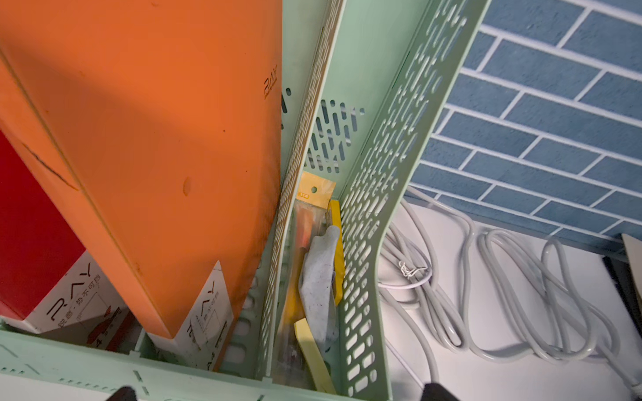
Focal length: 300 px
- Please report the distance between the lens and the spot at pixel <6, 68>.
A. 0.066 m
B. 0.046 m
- A
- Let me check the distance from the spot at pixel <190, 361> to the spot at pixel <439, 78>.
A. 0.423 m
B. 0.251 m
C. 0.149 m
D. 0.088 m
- B
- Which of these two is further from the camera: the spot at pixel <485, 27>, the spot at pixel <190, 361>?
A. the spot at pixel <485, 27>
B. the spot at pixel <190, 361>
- A
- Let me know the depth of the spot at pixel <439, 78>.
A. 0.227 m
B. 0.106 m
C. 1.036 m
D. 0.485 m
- A
